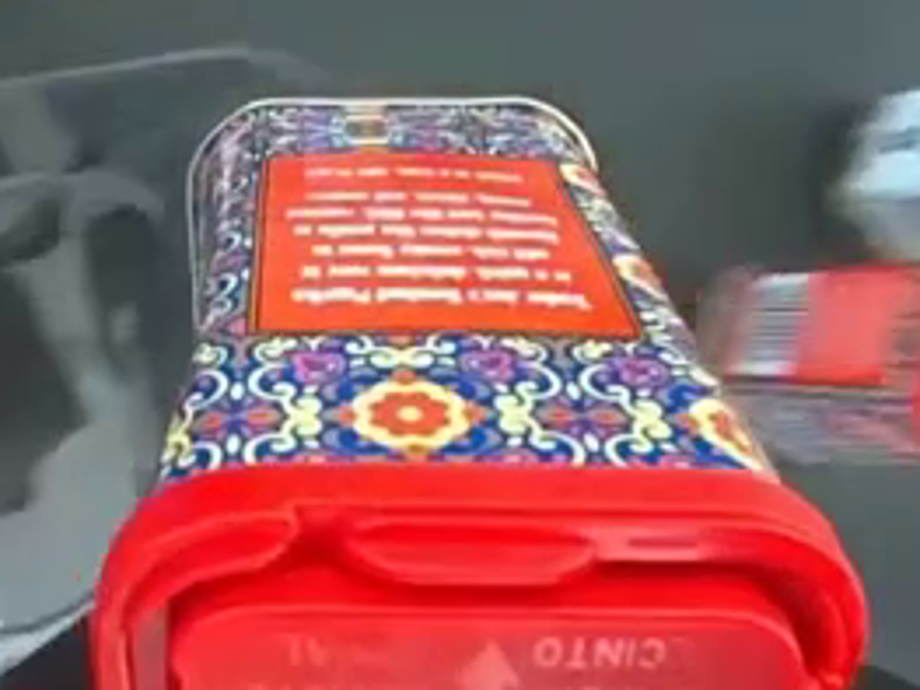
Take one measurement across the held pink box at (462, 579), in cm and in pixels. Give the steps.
Physical size ≈ 4.3 cm
Opposite edges: (103, 579), (855, 579)
Size in the image = 855 − 103 = 752 px
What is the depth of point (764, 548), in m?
0.06
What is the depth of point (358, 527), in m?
0.06
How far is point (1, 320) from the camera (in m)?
0.25
